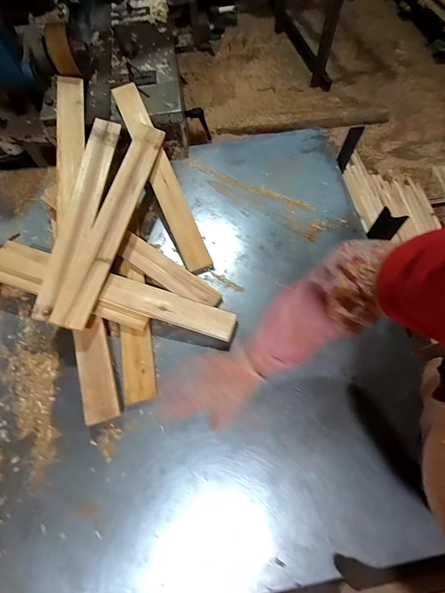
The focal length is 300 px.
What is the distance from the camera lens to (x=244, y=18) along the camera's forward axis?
2.161 m

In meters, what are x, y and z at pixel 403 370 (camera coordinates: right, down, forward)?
(0.336, 0.138, 0.550)

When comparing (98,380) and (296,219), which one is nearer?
(98,380)

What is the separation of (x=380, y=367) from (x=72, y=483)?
586 mm

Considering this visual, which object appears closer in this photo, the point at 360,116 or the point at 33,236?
the point at 33,236

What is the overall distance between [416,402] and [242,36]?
2.562 m

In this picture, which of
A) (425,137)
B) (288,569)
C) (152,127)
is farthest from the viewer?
(425,137)

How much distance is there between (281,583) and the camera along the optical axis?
0.447 metres

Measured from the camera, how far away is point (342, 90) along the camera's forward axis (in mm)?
1822

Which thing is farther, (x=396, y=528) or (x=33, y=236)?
(x=33, y=236)

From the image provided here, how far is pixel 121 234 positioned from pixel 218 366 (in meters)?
0.353

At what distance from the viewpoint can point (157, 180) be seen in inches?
26.79

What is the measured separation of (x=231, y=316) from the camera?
601 millimetres

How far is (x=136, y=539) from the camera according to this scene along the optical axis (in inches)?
18.71

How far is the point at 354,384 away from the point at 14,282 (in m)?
0.696

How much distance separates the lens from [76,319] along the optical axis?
1.805ft

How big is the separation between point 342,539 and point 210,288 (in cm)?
48.5

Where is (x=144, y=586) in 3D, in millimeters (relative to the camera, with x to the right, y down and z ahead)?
(-119, 441, 449)

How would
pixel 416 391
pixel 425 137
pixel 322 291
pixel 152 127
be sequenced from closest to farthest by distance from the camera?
pixel 322 291 → pixel 416 391 → pixel 152 127 → pixel 425 137

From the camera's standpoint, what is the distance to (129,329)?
0.601 metres

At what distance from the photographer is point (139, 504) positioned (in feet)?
1.623

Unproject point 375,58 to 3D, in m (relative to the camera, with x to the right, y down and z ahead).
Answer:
(1.004, -1.565, 1.945)

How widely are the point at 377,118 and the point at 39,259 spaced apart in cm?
181.9
